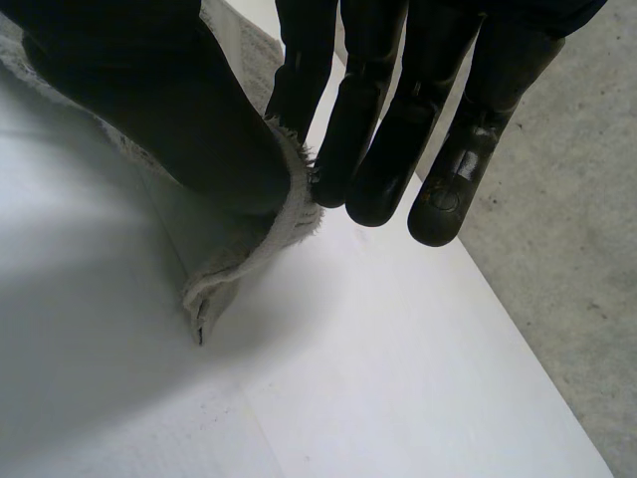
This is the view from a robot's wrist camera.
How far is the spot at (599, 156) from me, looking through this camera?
approx. 53.8 centimeters
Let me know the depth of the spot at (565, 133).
approx. 55.5 centimeters
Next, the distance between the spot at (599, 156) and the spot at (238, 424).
approx. 59.9 centimeters
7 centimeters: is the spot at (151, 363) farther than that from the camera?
yes
